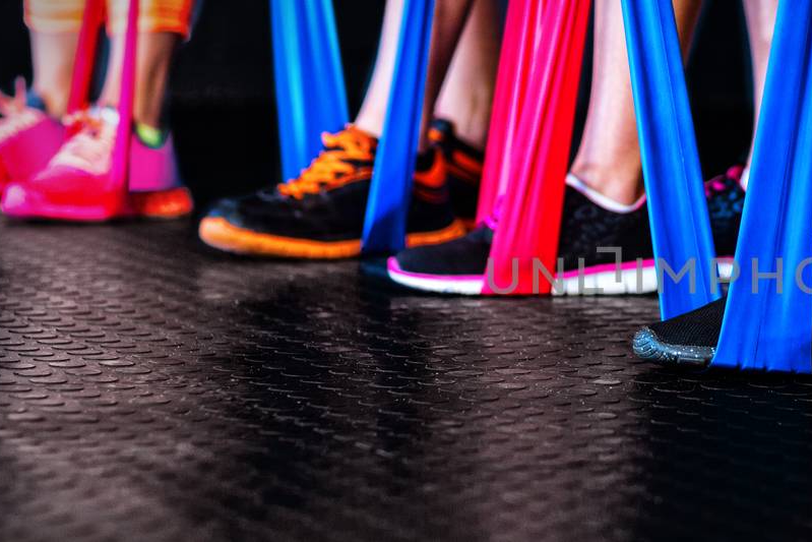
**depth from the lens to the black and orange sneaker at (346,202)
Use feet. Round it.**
8ft

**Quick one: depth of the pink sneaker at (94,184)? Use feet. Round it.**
9ft

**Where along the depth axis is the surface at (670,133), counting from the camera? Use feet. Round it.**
6ft

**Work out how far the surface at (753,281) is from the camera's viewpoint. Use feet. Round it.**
6ft

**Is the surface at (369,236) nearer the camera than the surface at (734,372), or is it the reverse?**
the surface at (734,372)

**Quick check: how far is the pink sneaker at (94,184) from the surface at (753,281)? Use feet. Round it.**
4ft

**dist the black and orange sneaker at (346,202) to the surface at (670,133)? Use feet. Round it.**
2ft

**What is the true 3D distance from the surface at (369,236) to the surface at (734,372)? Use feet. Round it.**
2ft

